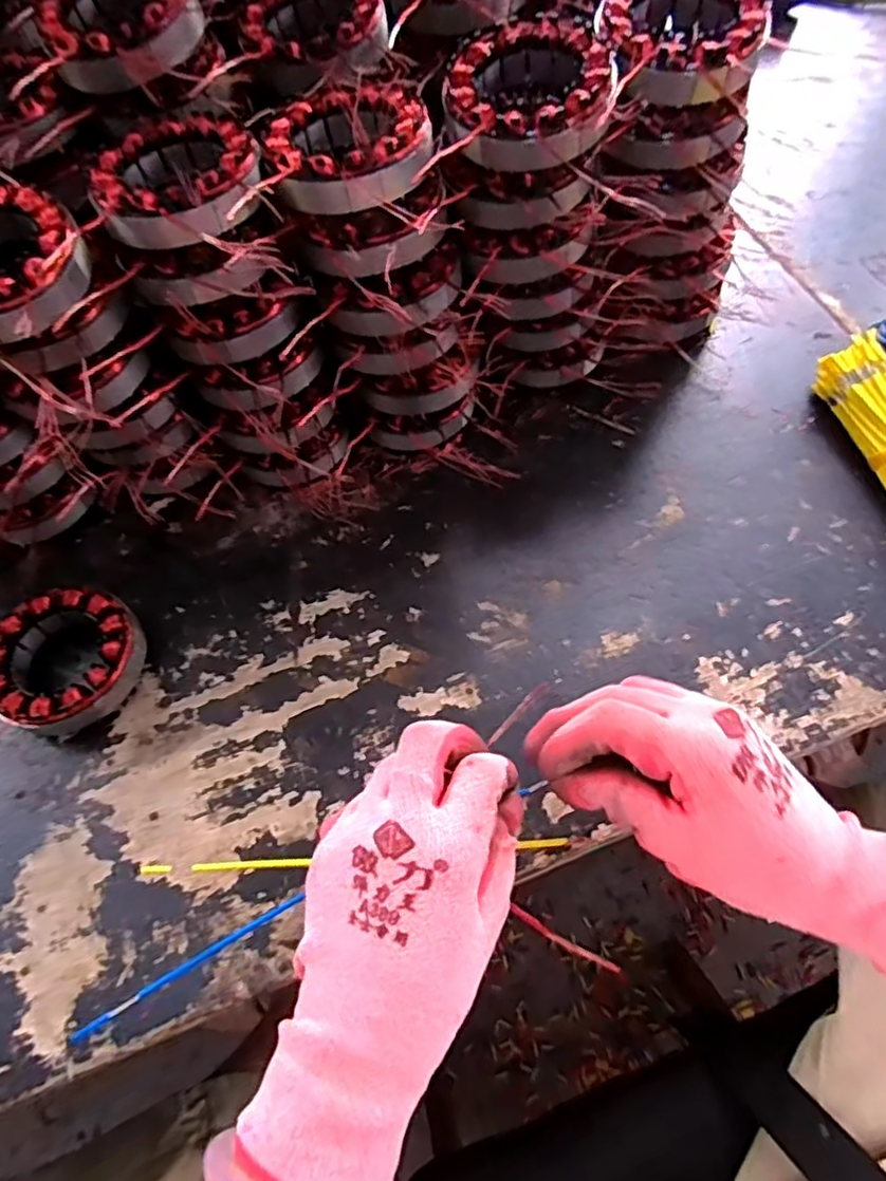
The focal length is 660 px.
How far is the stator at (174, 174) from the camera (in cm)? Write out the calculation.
Edges: (88, 178), (260, 178)
Actual size ≈ 8.8 cm
Size in pixels = 260 - 88 = 172 px
Distance from the camera = focal length * actual size / size in pixels = 660 * 8.8 / 172 = 33.8 cm
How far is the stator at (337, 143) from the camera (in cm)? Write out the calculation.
Edges: (262, 150), (433, 150)
Actual size ≈ 8.9 cm
Size in pixels = 433 - 262 = 171 px
Distance from the camera = focal length * actual size / size in pixels = 660 * 8.9 / 171 = 34.4 cm
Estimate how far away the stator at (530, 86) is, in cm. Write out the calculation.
Edges: (442, 94), (615, 94)
Actual size ≈ 9.1 cm
Size in pixels = 615 - 442 = 173 px
Distance from the camera = focal length * actual size / size in pixels = 660 * 9.1 / 173 = 34.7 cm
